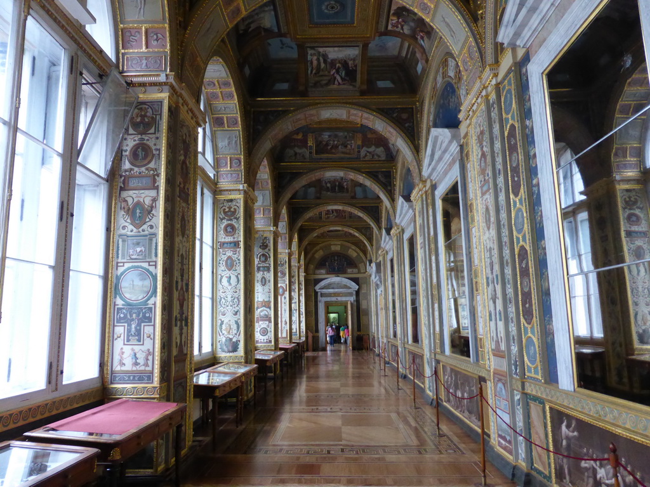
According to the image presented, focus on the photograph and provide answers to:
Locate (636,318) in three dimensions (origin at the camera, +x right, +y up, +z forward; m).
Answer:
(2.15, -0.52, 3.25)

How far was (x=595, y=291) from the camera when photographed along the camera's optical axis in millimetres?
3789

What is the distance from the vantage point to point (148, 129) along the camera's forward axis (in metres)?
5.72

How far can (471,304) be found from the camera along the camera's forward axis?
7336 millimetres

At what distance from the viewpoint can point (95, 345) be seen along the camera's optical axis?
5227 millimetres

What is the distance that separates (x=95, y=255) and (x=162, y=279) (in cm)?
78

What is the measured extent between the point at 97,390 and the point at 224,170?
20.9 feet

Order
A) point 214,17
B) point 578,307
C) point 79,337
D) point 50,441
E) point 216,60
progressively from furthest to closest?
1. point 216,60
2. point 214,17
3. point 79,337
4. point 578,307
5. point 50,441

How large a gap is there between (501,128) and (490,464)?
13.0 feet

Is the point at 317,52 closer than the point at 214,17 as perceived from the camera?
No

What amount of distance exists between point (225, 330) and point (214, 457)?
428cm

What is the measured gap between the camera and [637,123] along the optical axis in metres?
3.22

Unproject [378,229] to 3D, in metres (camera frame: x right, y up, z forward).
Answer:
(2.22, 0.60, 19.66)

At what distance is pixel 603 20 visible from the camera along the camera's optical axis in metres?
3.57

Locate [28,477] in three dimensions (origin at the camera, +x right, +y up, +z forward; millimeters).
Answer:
(-1614, -1278, 2562)

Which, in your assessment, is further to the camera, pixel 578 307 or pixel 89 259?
pixel 89 259

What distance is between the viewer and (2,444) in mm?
3076

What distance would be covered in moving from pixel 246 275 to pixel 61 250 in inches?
246

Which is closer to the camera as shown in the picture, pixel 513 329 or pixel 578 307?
pixel 578 307

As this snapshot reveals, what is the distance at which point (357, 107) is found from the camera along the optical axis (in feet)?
36.3

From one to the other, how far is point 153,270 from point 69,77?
219 cm

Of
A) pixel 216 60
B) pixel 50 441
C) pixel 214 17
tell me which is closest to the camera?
pixel 50 441

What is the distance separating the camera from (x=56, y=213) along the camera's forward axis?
445 centimetres
